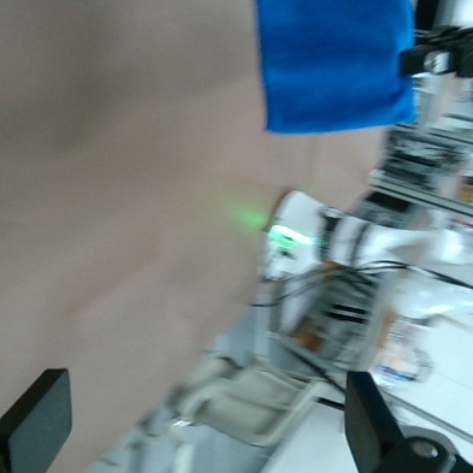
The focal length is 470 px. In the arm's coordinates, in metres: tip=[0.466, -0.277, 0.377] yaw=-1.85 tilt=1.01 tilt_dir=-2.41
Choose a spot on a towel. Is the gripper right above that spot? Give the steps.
Towel: at (336, 40)
Spot straight below the gripper: left of the picture
Gap right in the picture ≈ 0.349 m
Gap up in the picture ≈ 0.054 m
Picture right, in the arm's axes = (cos(yaw), sin(yaw)) = (cos(-1.85), sin(-1.85)) = (-0.276, -0.961)
Picture up, in the arm's axes = (-sin(yaw), cos(yaw)) = (0.961, -0.276)
Move = gap right × picture right + gap up × picture up = 0.349 × (-0.276, -0.961) + 0.054 × (0.961, -0.276) = (-0.044, -0.350) m
Goal = tip + move = (0.466, -0.277) + (-0.044, -0.350) = (0.422, -0.627) m
Length of the move = √((-0.044)² + (-0.350)²) = 0.353 m
Lined up (within 0.02 m)? 0.353 ≥ 0.02, so no
